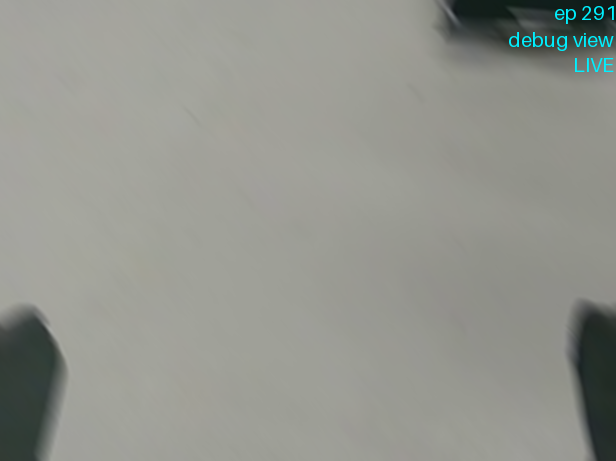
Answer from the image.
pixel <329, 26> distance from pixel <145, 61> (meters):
0.087
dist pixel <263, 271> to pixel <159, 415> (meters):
0.070
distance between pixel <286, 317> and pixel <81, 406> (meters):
0.090
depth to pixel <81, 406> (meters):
0.360
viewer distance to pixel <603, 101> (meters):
0.363
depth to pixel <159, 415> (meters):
0.353
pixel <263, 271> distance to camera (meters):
0.366
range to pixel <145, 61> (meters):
0.414
